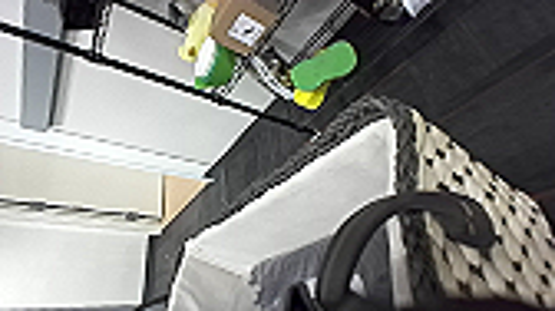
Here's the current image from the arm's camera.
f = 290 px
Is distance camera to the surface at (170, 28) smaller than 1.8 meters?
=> Yes.
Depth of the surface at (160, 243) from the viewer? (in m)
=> 3.11 meters.
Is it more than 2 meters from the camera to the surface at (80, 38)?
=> No.
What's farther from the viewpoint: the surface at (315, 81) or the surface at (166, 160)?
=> The surface at (166, 160).
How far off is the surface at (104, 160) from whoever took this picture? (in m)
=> 1.90 meters.
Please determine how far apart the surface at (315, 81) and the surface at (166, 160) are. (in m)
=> 1.34 meters.
